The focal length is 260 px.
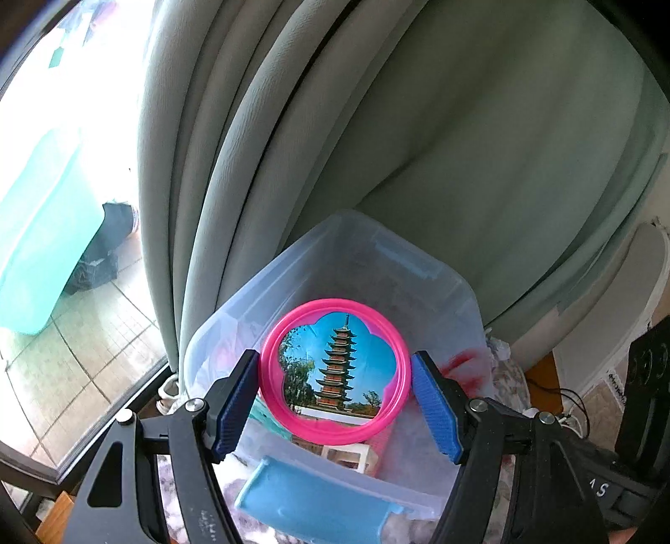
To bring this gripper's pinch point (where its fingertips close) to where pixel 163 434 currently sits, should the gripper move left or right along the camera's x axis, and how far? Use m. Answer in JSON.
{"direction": "left", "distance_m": 0.056}

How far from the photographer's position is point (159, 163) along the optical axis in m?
0.175

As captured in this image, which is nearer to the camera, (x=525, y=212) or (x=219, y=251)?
(x=219, y=251)

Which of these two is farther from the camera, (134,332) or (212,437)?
(134,332)

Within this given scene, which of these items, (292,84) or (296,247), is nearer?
(292,84)

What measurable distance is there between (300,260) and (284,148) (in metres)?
0.096

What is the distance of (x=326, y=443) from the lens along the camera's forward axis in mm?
99

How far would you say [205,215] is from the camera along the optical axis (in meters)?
0.199

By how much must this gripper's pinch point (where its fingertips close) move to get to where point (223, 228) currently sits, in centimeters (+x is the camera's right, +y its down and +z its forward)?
(-9.7, -8.7, 7.8)

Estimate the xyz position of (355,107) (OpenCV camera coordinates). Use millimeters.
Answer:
(30, -250, 294)

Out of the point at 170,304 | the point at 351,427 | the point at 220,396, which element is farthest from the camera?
the point at 170,304

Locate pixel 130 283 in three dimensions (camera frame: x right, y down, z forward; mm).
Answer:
(-899, -20, 885)

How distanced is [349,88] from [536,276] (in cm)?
50.4

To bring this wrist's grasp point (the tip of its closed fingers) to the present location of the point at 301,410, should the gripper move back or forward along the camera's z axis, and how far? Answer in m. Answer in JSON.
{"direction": "back", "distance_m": 0.025}

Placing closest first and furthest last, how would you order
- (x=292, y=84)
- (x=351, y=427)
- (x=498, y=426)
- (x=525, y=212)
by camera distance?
(x=498, y=426)
(x=351, y=427)
(x=292, y=84)
(x=525, y=212)

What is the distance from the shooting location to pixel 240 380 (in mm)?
93

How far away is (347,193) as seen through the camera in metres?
0.441

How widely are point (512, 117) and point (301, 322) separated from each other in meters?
0.465

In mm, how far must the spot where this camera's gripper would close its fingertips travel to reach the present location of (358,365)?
18

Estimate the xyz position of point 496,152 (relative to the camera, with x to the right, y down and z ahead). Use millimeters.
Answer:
(277, -231, 331)

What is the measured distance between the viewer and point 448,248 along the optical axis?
470 mm

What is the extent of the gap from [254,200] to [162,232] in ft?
0.394

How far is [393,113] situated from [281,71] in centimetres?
27.8

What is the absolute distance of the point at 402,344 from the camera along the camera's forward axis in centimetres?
12.0

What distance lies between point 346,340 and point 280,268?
3.63 inches

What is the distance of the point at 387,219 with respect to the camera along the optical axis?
1.577 ft

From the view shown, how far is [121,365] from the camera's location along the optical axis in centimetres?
66.6
